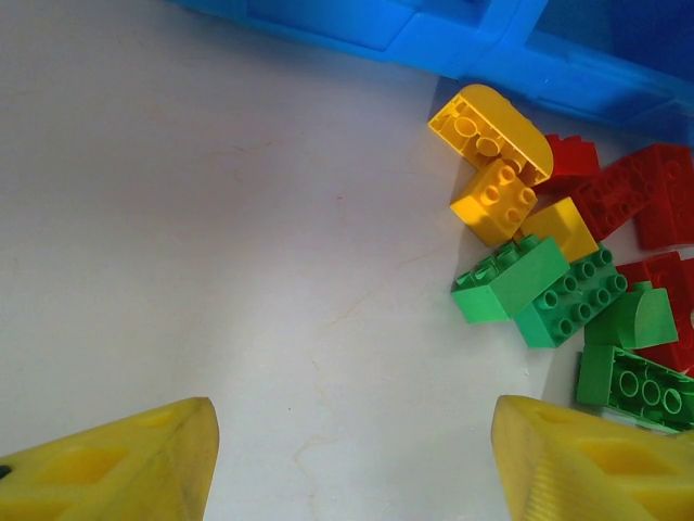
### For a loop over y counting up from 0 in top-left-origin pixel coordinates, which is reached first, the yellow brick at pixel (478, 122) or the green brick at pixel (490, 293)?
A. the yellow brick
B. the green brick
A

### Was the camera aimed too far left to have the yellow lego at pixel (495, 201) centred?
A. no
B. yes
B

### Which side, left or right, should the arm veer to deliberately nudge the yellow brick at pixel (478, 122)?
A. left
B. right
B

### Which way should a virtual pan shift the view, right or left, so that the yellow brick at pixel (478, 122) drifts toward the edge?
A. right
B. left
B

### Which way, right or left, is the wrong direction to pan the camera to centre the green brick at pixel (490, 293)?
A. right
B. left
B

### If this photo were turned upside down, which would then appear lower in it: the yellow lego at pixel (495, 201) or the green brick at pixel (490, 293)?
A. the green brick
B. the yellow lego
B

